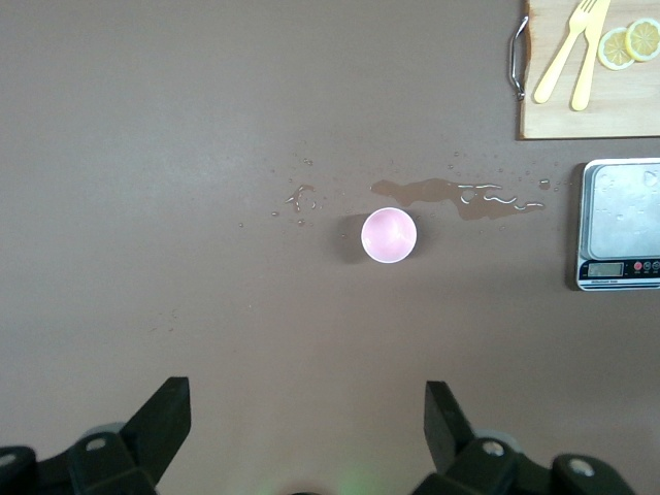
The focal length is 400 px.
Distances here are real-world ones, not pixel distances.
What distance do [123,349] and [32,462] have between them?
637mm

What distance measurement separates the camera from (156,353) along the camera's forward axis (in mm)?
672

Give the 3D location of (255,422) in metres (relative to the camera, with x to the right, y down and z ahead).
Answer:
(-0.135, 0.296, 0.691)

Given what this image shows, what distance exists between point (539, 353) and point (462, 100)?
0.43m

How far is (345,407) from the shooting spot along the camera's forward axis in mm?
685

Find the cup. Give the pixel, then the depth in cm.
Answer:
(389,235), 60.7 cm

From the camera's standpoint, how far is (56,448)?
2.299ft

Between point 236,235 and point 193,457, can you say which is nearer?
point 236,235

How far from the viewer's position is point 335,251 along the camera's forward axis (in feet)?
2.11

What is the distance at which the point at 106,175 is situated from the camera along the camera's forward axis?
2.051 ft

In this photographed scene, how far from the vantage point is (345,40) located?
1.941ft

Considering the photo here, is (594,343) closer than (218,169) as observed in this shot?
No

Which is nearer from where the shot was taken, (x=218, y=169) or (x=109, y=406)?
(x=218, y=169)

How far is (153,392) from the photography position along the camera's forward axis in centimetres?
68.4

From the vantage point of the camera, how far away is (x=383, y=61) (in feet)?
1.96

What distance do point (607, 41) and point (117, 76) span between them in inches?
28.60

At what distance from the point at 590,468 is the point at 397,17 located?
632 mm

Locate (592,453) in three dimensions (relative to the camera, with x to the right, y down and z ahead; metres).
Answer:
(0.454, 0.353, 0.694)
